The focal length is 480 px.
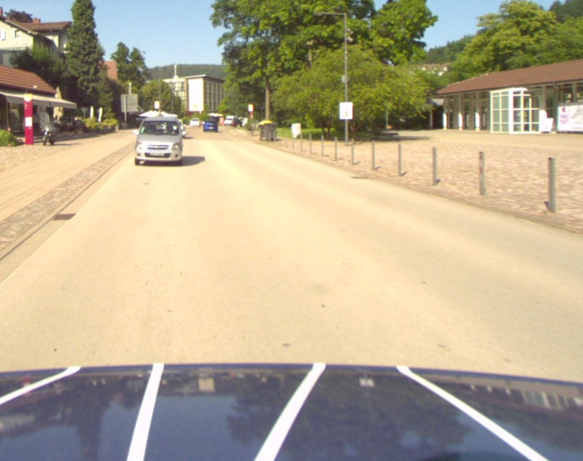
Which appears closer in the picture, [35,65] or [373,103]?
[373,103]

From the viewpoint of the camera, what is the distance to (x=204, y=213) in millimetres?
8490

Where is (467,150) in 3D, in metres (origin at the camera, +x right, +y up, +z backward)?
(6.85, 3.43, -22.12)

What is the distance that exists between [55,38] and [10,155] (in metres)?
42.4

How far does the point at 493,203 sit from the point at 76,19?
165ft

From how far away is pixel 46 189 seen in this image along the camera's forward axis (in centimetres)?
1049

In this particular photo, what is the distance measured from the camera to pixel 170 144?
1479cm

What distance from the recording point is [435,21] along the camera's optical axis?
42989mm

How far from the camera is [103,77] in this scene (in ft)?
180

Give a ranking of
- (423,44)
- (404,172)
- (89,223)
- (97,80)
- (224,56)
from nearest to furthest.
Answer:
(89,223) < (404,172) < (423,44) < (97,80) < (224,56)

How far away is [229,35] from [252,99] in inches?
420

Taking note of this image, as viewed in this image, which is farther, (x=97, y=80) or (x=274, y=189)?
(x=97, y=80)

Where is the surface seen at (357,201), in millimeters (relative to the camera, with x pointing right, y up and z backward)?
(1200, 629, -10454)

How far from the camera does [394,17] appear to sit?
3818 cm

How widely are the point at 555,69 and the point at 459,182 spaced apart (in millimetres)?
29910

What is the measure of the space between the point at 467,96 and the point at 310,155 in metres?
35.5

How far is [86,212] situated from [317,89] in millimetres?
21996

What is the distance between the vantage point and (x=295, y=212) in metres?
8.81

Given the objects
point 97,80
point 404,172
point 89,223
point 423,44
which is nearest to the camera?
point 89,223

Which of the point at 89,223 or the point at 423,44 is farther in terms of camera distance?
the point at 423,44

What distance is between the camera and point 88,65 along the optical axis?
4797 centimetres

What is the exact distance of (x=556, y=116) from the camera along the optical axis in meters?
37.2

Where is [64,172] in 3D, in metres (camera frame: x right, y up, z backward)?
(-6.86, 1.57, -13.33)
